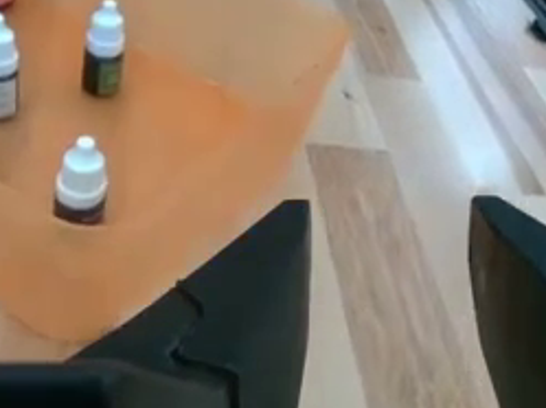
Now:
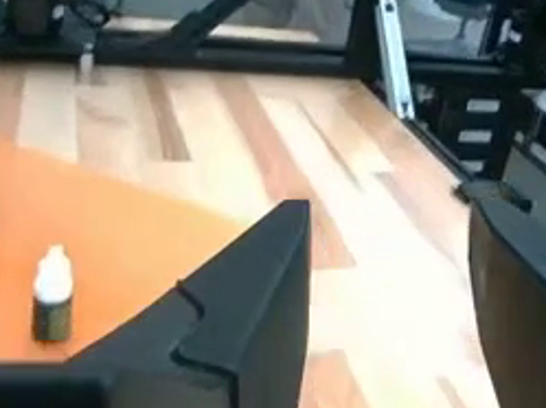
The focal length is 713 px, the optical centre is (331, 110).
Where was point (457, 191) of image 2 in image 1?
[533, 27]
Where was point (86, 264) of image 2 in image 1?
[141, 28]
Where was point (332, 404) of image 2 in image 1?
[372, 201]
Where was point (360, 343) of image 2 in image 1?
[409, 150]
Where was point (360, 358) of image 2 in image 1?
[407, 164]
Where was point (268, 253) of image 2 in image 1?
on the gripper
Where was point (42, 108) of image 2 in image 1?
out of view
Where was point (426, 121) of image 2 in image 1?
out of view
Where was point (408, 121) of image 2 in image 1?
out of view
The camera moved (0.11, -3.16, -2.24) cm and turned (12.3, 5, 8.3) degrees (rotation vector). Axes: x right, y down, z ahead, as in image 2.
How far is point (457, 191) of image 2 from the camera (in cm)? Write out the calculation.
Match in image 1: (533, 27)
Lens distortion: small
With the camera's turn undone = (533, 27) rotated by (-12.3, -5, -8.3) degrees = (464, 157)
Disparity in y = 157 - 191 = -34 px
Pixels from centre = 157 - 110 = 47 px
Depth = (focal length × move down - pixels from centre × move ahead) / disparity = (713 × (-3.16) - 47 × (-2.24)) / (-34) = (-2253.08 - (-105.28)) / (-34) = -2147.8 / (-34) = 63.2 cm
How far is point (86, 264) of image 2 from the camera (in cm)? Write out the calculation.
Match in image 1: (141, 28)
Lens distortion: small
With the camera's turn undone = (141, 28) rotated by (-12.3, -5, -8.3) degrees = (73, 215)
Disparity in y = 215 - 264 = -49 px
Pixels from centre = 215 - 110 = 105 px
Depth = (focal length × move down - pixels from centre × move ahead) / disparity = (713 × (-3.16) - 105 × (-2.24)) / (-49) = (-2253.08 - (-235.2)) / (-49) = -2017.88 / (-49) = 41.2 cm
